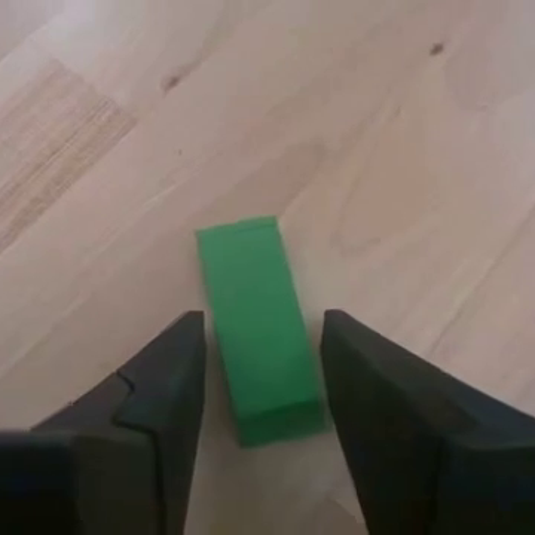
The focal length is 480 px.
the green block at pixel (248, 280) overall length: 4.6 centimetres
the green block at pixel (248, 280) grasp width: 1.8 centimetres
